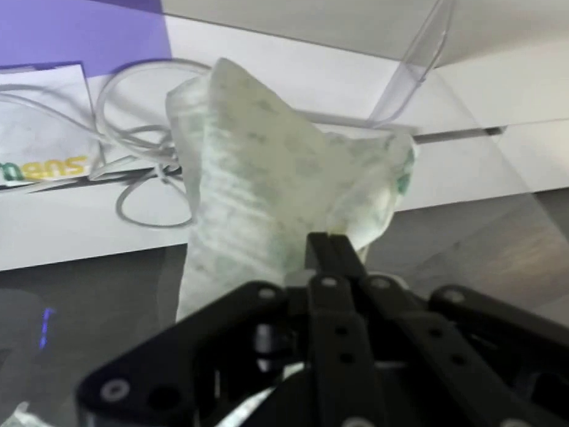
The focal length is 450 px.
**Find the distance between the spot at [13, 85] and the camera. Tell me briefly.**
Close to 45.4 cm.

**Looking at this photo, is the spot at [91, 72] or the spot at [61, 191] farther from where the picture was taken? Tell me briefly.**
the spot at [61, 191]

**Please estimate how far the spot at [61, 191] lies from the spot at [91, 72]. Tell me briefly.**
The distance is about 18.6 cm.

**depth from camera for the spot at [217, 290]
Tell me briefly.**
Approximately 17.6 cm.

